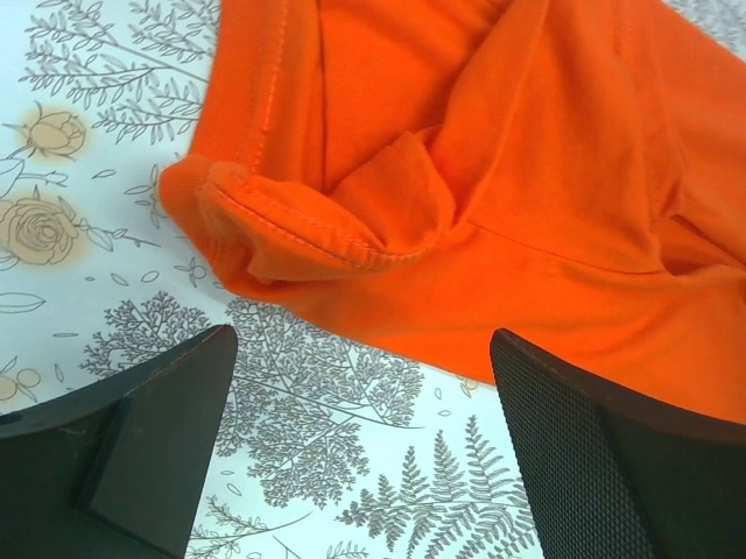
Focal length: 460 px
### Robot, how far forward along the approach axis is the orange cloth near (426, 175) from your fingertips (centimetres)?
6.5 centimetres.

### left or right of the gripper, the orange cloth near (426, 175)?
Should be right.

